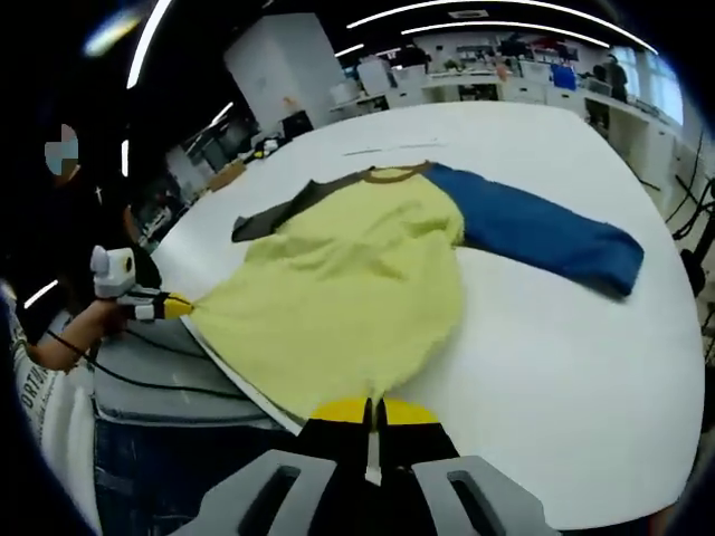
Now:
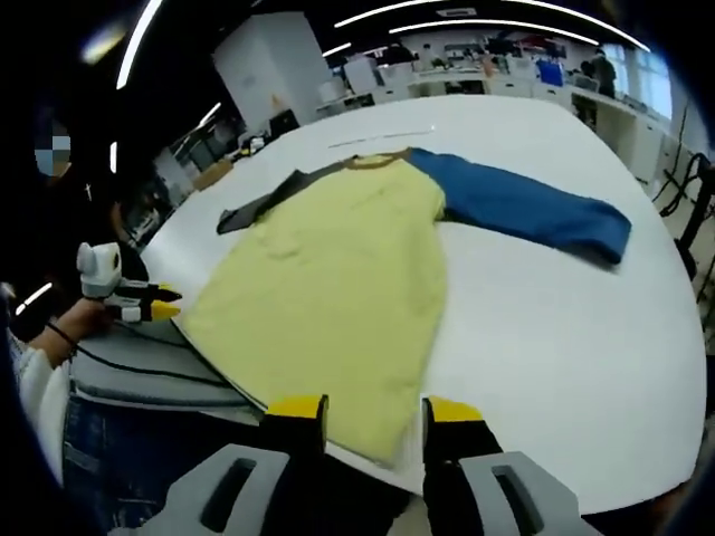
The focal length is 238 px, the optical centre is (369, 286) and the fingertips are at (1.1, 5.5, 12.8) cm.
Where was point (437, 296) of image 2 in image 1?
[453, 319]
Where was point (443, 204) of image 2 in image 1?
[461, 227]
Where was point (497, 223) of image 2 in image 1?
[514, 250]
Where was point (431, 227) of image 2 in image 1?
[449, 250]
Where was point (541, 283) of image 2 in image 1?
[552, 315]
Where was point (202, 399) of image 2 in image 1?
[219, 414]
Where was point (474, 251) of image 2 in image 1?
[491, 282]
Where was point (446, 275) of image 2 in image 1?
[463, 304]
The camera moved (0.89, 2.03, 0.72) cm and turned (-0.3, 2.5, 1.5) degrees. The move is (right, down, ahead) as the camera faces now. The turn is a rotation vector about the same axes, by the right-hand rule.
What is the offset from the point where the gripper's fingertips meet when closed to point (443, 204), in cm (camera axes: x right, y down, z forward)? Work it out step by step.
In image 1: (461, 227)
Lens distortion: too large to triangulate
Estimated depth ~ 24.5 cm
Right of the camera ~ 8.3 cm
Down from the camera ~ -9.1 cm
Offset = (right, down, depth) - fingertips = (8.3, -9.1, 24.5) - (1.1, 5.5, 12.8) = (7.2, -14.6, 11.7) cm
Between the fingers? no
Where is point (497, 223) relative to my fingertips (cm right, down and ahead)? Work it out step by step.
In image 1: (514, 250)
Lens distortion: too large to triangulate
Estimated depth ~ 20.8 cm
Right of the camera ~ 12.9 cm
Down from the camera ~ -6.3 cm
Offset = (right, down, depth) - fingertips = (12.9, -6.3, 20.8) - (1.1, 5.5, 12.8) = (11.8, -11.8, 8.0) cm
Between the fingers? no
